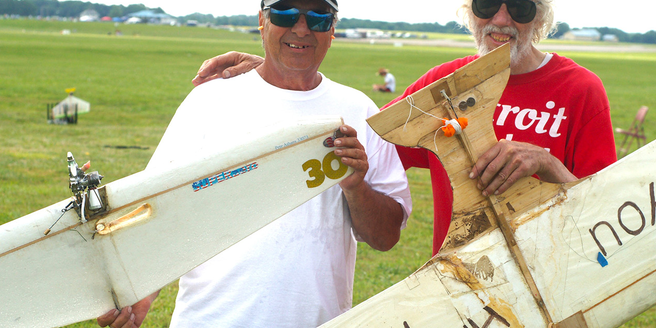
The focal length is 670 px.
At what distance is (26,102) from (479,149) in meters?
18.9

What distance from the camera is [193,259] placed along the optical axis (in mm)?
2233

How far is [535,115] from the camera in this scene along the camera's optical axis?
2518 mm

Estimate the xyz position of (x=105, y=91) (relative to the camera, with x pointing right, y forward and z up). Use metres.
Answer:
(-7.57, 22.42, 2.46)

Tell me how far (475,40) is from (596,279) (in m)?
1.06

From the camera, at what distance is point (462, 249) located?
7.28 feet

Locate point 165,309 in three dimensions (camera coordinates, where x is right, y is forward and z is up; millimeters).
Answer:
(-1417, 5709, -1262)

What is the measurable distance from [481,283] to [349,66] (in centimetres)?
3845

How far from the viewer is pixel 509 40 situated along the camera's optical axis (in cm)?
261

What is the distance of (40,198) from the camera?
8639 millimetres

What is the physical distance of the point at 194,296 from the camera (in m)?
2.36

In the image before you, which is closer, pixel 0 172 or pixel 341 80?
pixel 0 172

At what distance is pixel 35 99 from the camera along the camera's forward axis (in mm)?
19535

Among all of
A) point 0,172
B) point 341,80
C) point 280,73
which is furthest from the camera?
point 341,80

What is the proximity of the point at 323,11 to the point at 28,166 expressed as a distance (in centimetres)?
947

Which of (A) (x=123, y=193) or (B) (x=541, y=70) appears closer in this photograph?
(A) (x=123, y=193)

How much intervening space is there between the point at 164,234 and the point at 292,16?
0.91 meters

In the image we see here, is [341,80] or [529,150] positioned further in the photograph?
[341,80]

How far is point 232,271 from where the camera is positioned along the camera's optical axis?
7.63ft

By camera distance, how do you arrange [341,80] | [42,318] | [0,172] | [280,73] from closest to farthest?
1. [42,318]
2. [280,73]
3. [0,172]
4. [341,80]

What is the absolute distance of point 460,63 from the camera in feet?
8.94

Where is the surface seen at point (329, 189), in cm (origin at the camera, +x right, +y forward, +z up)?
(0, 246, -9)

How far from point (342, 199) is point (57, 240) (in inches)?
39.3
